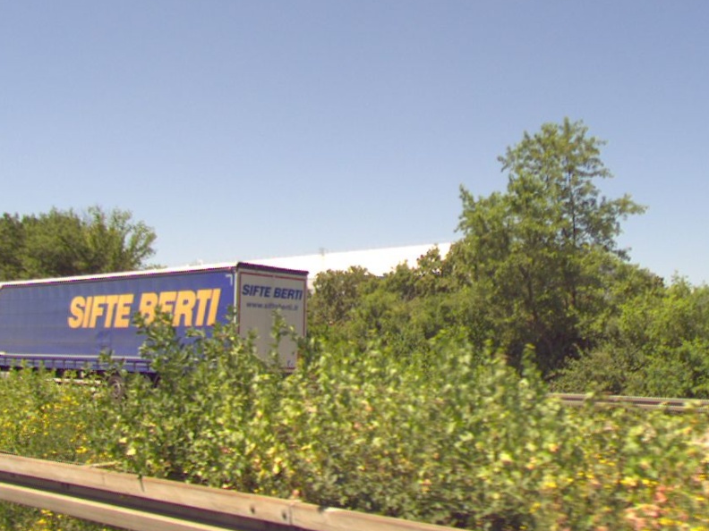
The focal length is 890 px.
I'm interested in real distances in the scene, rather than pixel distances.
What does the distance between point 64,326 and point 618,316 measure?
1782 cm

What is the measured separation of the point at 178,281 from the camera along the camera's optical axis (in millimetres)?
25131

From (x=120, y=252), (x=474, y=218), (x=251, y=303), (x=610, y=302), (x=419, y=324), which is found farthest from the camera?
(x=120, y=252)

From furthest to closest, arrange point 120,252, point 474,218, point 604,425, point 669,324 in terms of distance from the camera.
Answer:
point 120,252 → point 474,218 → point 669,324 → point 604,425

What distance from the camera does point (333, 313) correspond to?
2297 centimetres

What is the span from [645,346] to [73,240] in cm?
5736

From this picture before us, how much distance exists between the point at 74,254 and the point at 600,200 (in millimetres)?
54387

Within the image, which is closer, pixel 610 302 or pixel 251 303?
pixel 251 303

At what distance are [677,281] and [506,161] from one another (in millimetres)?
7942

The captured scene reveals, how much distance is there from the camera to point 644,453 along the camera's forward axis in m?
3.36

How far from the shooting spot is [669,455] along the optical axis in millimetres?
3533

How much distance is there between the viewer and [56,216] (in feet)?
251

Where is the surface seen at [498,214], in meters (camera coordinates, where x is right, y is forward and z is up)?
(4.64, 28.73, 1.55)

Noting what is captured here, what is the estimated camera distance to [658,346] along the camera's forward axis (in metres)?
26.4

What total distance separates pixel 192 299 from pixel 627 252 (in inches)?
578

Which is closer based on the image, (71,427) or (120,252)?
(71,427)

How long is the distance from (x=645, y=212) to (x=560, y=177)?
343cm

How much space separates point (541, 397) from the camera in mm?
3988

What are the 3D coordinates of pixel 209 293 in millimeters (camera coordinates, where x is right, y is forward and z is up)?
(-3852, 24021, -752)

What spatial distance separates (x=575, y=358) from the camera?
92.1ft

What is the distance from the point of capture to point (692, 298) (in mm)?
27029

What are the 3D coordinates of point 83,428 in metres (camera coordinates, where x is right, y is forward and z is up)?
(-2.29, 7.58, -1.35)

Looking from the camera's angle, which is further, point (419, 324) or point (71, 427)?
point (419, 324)
